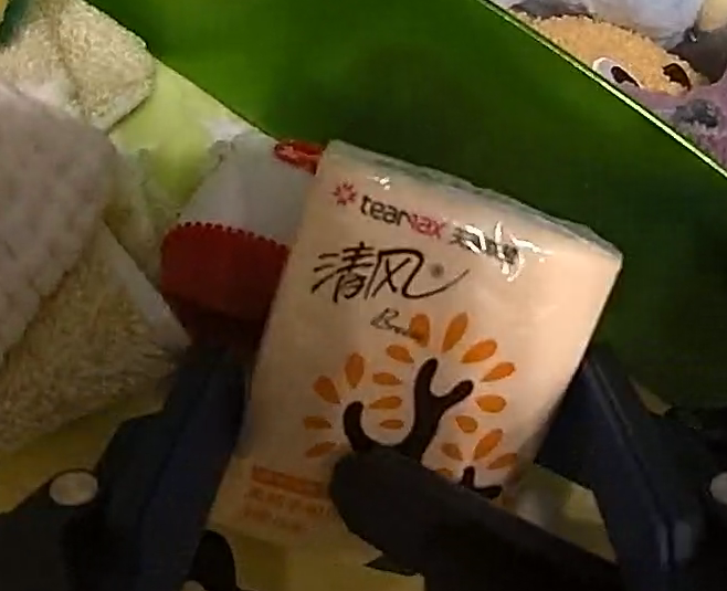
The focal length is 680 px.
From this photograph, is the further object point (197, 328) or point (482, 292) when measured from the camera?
point (197, 328)

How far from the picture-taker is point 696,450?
0.292 ft

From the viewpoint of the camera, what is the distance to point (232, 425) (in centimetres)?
11.1

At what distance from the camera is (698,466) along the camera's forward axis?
0.277ft

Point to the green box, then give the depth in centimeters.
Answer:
(324, 50), 14.6 centimeters

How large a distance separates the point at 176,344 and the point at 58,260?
0.03 m

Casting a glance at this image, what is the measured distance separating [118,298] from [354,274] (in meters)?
0.04

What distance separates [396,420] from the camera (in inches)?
4.32

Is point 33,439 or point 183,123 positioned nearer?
point 33,439

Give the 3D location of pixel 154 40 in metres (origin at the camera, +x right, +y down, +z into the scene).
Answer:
(-0.059, -0.068, 0.170)

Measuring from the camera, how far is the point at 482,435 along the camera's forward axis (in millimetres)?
110

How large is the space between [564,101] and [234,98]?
0.292 feet

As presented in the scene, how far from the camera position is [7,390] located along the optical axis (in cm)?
10.6

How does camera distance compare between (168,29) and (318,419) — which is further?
(168,29)

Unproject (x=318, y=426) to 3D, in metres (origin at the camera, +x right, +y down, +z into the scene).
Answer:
(-0.007, 0.022, 0.111)

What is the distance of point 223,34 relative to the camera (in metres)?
0.16

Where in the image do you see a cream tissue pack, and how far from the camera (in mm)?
(423, 337), 105 mm

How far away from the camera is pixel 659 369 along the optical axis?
0.565 feet

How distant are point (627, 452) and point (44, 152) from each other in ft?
0.34
